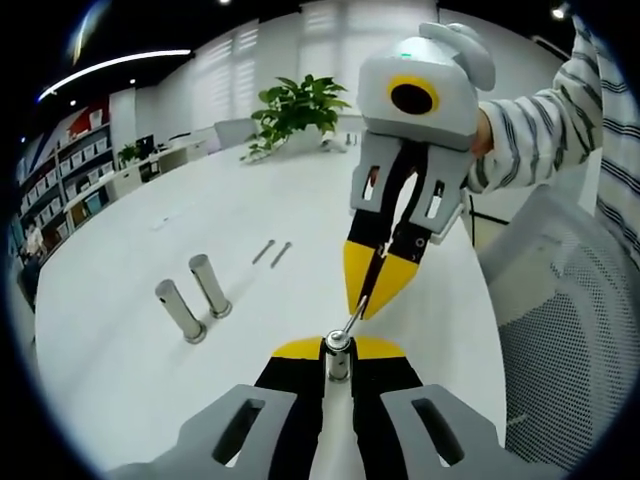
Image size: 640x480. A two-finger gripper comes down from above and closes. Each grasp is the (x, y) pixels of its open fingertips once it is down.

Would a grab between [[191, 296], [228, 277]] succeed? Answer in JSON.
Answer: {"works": true}

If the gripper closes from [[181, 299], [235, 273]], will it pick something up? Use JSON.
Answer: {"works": false, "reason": "blocked"}

